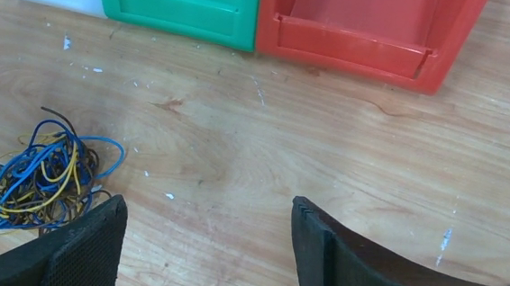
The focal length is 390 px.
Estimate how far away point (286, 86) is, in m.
0.289
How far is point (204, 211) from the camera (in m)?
0.286
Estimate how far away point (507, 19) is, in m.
0.264
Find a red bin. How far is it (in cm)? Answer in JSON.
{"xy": [373, 4], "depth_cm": 28.4}
